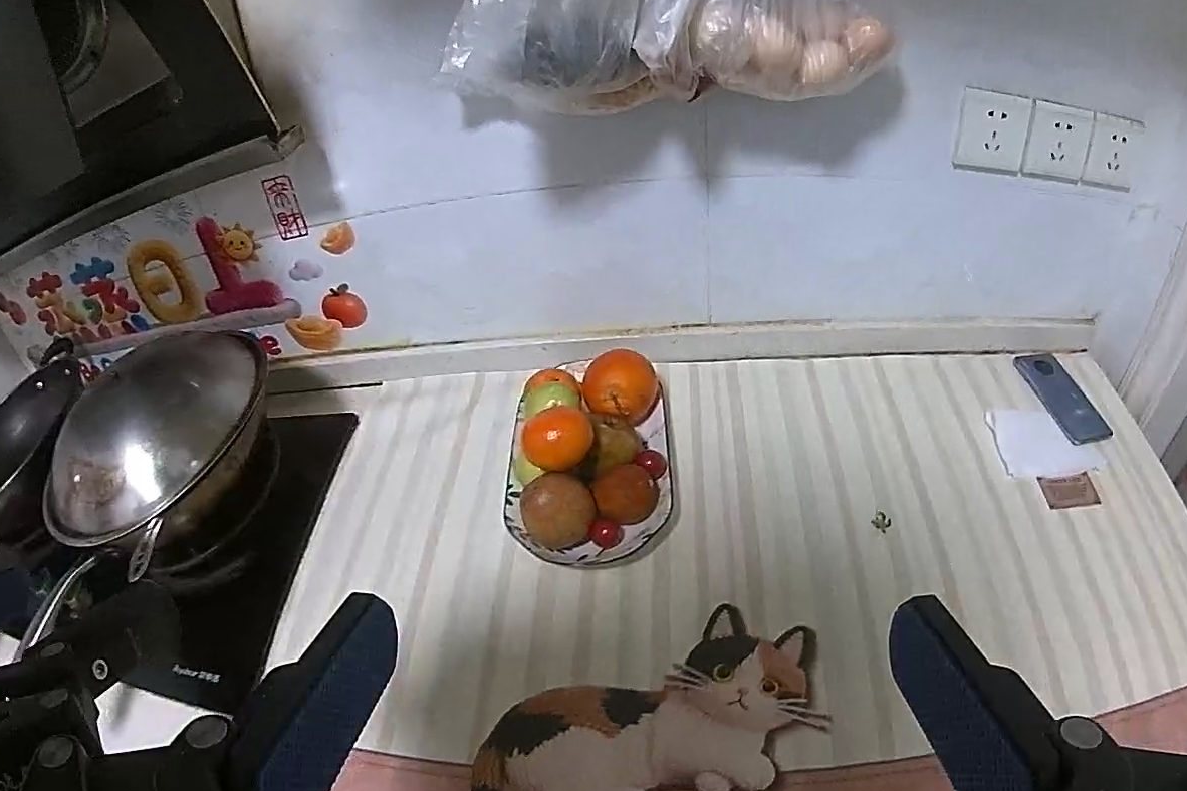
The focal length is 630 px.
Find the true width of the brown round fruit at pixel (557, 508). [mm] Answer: Best guess: 65 mm.
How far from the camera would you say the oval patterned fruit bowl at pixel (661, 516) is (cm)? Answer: Roughly 54.9 cm.
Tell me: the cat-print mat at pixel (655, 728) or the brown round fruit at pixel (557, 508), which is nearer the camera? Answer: The cat-print mat, by the look of it.
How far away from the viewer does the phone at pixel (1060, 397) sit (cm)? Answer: Around 63.7 cm.
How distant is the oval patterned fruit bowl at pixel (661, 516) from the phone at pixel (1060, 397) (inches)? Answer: Roughly 20.4 in in a straight line.
